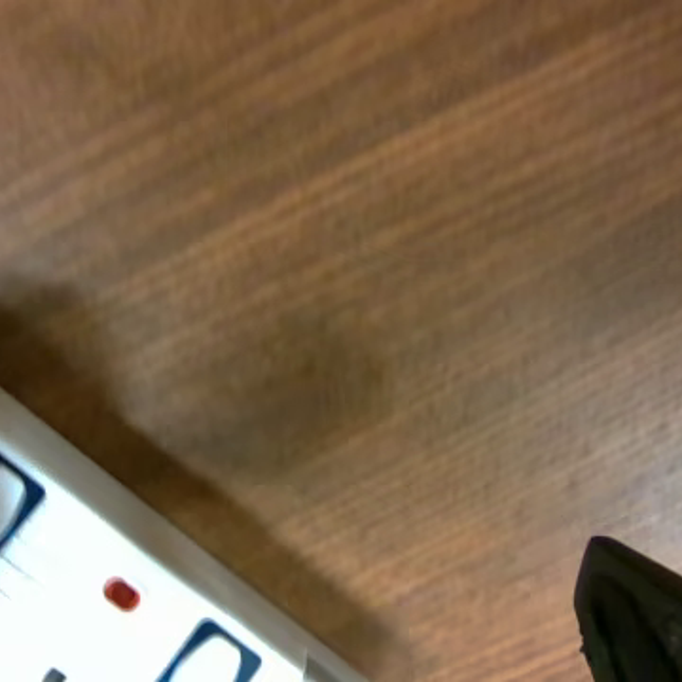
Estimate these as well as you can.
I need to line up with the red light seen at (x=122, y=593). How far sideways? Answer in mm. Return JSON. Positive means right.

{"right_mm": -31}

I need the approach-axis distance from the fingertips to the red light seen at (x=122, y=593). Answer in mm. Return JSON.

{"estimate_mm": 16}

